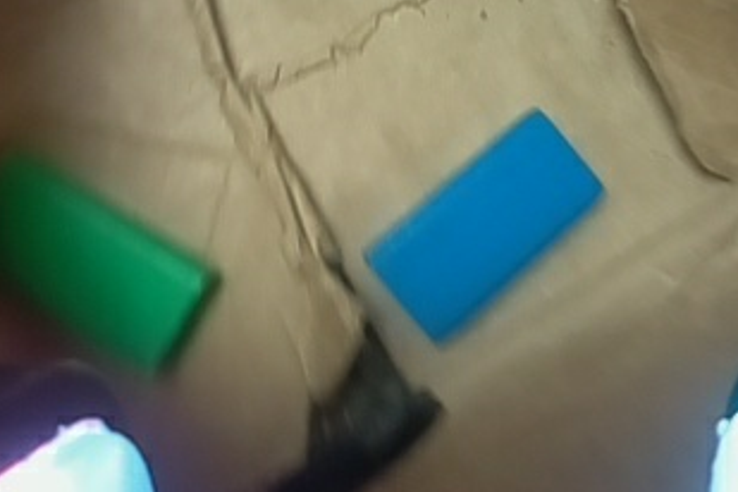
If the blue block @ (x=495, y=218) is the target, which direction of camera turn would correct the aim, right or left?
[1] left [2] right

2

Which way must the camera pan, left or right, for the blue block @ (x=495, y=218) to arrive at the middle of the frame?
[1] left [2] right

2

